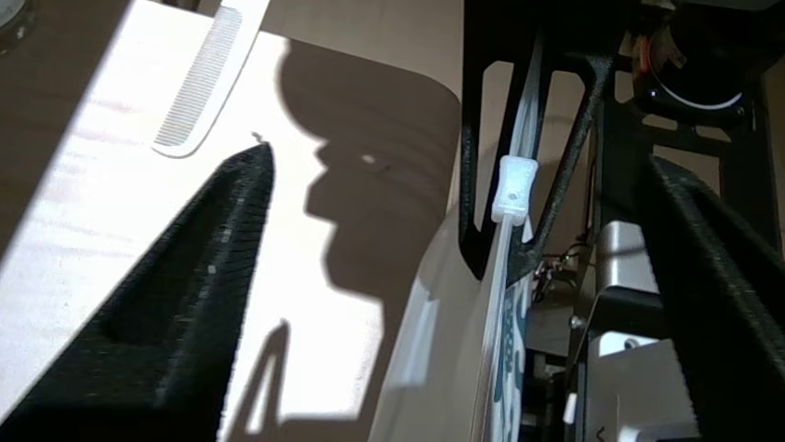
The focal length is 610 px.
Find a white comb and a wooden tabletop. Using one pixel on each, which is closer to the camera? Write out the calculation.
White comb: pixel (216, 54), depth ~ 34.7 cm
Wooden tabletop: pixel (44, 234), depth ~ 29.3 cm
Compare the depths: 29.3 < 34.7
Answer: wooden tabletop
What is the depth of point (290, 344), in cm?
29.5
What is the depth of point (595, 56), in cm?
13.1
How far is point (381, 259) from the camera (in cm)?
32.1
